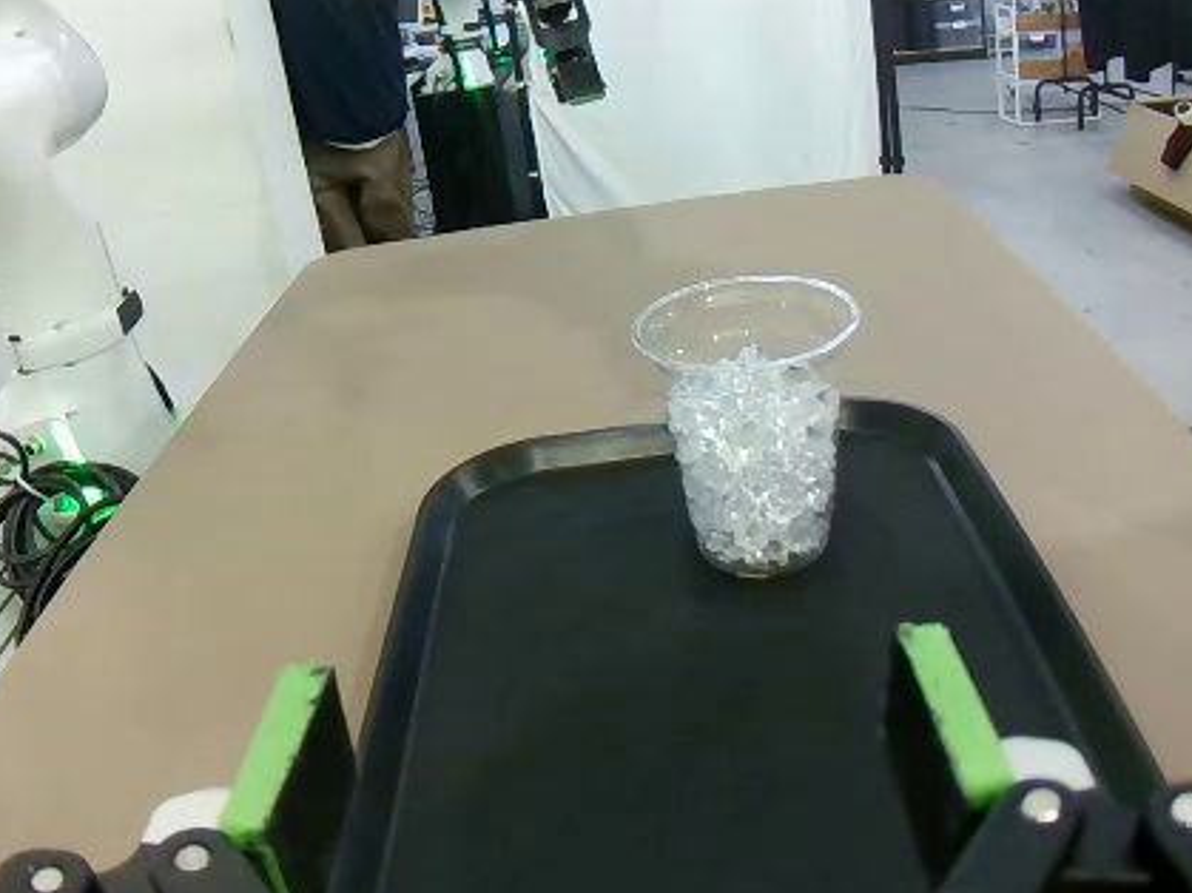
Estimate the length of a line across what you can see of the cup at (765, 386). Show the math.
Physical size ≈ 12.3 cm
Endpoints: (731, 279), (819, 552)
Size in pixels = √((819 − 731)² + (552 − 279)²) = 287 px
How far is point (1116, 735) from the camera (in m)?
0.282
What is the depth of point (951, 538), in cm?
41.7
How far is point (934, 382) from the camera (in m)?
0.541
